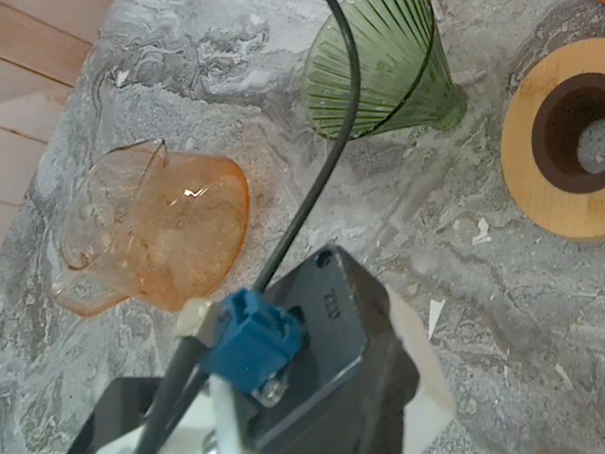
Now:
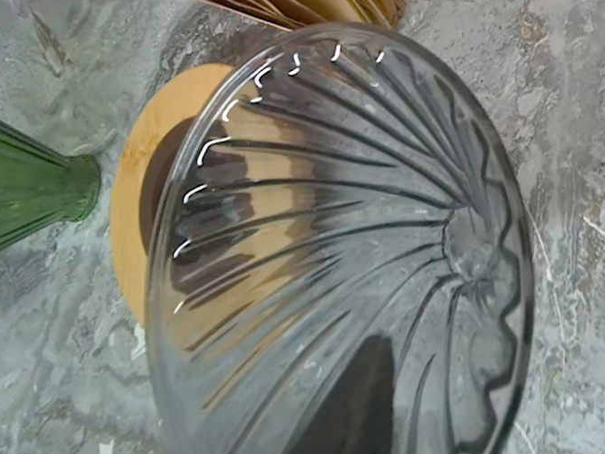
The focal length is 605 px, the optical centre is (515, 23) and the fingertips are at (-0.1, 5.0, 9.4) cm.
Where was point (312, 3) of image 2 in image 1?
out of view
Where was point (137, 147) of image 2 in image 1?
[535, 84]
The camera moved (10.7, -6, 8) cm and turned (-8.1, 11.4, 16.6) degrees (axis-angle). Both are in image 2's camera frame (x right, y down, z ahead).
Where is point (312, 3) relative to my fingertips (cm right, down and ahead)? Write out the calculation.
Match in image 1: out of view, so can't triangulate
Estimated depth ~ 22.0 cm
Right of the camera = (x - centre x) * depth / focal length = (312 - 515) * 22.0 / 605 = -7.4 cm
Down from the camera = (y - centre y) * depth / focal length = (3 - 23) * 22.0 / 605 = -0.7 cm
Offset = (right, down, depth) - fingertips = (-7.4, -0.7, 22.0) - (-0.1, 5.0, 9.4) = (-7.3, -5.7, 12.6) cm
Between the fingers? no
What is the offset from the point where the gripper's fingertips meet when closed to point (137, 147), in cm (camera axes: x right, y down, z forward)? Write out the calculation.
Match in image 1: (535, 84)
Lens distortion: small
With the camera's turn undone = (535, 84) rotated by (8.1, -11.4, -16.6) degrees = (420, 9)
Shift in x = 420 - 137 = 283 px
Pixels from centre = 420 - 515 = -95 px
Depth = (focal length * move right - pixels from centre * move ahead) / shift = (605 * 10.7 - (-95) * 8) / 283 = (6473.5 - (-760)) / 283 = 7233.5 / 283 = 25.6 cm
Right of the camera ~ -16.0 cm
Down from the camera ~ 4.9 cm
Offset = (right, down, depth) - fingertips = (-16.0, 4.9, 25.6) - (-0.1, 5.0, 9.4) = (-15.9, -0.1, 16.2) cm
Between the fingers? no
